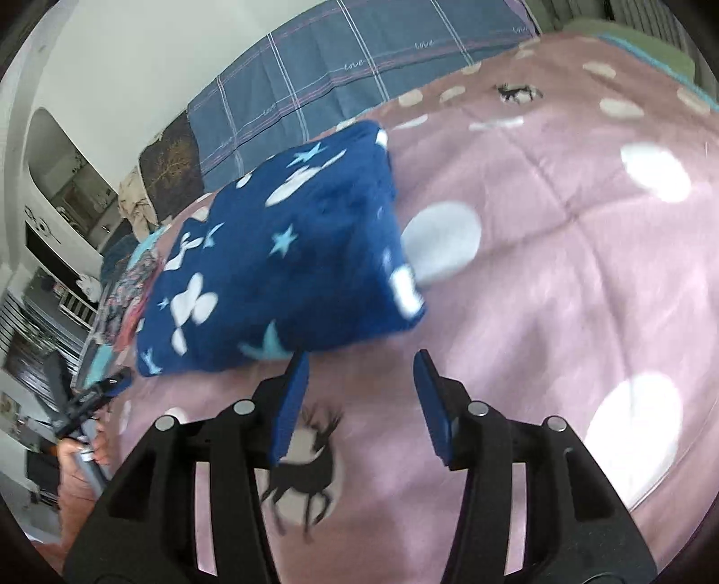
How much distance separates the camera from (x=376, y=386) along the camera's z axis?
0.168m

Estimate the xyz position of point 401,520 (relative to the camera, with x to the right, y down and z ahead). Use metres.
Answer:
(0.024, 0.133, 0.114)

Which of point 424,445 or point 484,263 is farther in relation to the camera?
point 484,263

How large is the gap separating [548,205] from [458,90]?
48.5 cm

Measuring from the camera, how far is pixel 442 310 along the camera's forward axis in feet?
0.542

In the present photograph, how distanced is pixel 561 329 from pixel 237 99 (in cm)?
124.2

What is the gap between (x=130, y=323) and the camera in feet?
1.753

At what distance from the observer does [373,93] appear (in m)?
0.730

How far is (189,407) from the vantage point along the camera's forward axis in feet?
0.808

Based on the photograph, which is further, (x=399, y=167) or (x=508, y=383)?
(x=399, y=167)

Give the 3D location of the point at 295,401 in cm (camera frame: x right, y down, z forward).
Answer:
(-2.3, 4.2, 9.3)

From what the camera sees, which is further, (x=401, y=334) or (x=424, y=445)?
(x=401, y=334)

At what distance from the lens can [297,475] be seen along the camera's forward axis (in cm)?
15.8

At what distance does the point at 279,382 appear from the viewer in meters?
0.091

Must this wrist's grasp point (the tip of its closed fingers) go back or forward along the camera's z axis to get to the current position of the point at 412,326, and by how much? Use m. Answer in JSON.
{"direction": "forward", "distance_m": 0.027}

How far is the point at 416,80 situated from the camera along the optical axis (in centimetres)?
68.5

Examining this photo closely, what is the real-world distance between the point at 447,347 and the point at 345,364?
0.072 m

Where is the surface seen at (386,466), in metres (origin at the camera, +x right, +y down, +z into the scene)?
(0.016, 0.106, 0.137)

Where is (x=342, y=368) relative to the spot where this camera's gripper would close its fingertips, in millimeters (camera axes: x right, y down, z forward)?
(-13, 21, 57)

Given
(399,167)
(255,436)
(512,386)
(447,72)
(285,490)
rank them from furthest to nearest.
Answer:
(447,72) → (399,167) → (285,490) → (512,386) → (255,436)

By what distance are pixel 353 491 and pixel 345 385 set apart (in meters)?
0.073

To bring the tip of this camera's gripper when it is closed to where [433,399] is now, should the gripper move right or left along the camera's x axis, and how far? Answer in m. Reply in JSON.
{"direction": "right", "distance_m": 0.024}

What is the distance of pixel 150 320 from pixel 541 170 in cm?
47.0

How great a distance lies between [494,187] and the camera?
180 millimetres

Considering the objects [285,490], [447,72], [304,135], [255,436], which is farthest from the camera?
[304,135]

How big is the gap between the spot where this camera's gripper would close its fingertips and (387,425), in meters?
0.055

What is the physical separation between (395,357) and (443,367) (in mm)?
34
